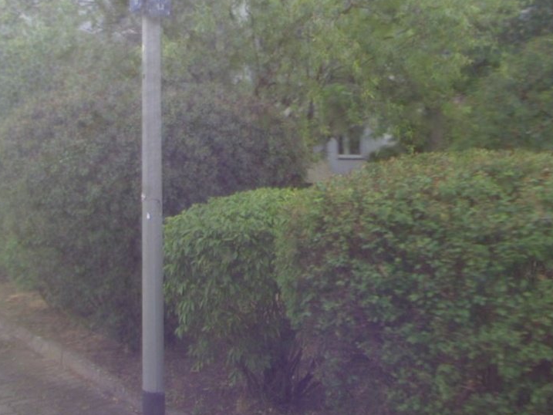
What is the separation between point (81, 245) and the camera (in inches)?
200

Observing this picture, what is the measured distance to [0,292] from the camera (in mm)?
8737

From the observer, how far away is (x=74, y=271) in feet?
17.8

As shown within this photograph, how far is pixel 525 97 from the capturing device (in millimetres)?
16902

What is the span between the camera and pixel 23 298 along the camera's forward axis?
27.5 ft

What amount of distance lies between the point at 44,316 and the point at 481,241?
562 cm

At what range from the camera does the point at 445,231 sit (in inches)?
116

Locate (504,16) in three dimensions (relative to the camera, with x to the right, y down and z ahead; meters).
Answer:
(2.82, -2.30, 9.74)

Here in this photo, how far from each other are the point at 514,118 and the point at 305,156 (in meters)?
11.3

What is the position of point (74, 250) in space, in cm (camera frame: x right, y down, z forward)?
(-147, 30, 538)

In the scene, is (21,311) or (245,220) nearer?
(245,220)

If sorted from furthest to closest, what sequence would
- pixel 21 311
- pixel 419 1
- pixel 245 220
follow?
pixel 21 311, pixel 419 1, pixel 245 220

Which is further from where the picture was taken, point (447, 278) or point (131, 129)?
point (131, 129)

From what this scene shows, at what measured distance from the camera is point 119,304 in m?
5.70

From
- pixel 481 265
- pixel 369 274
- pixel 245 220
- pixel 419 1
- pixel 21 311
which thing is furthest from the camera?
pixel 21 311

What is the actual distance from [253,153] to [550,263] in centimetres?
301

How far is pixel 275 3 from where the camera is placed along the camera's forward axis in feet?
19.7

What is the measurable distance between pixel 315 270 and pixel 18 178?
120 inches

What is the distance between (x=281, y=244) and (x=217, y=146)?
5.90 feet

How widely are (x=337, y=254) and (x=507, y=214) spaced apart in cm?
69

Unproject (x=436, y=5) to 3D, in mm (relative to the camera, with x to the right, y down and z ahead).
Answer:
(1473, -1818, 7208)

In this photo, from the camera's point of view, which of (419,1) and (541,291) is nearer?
(541,291)

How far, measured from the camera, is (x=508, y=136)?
1635cm
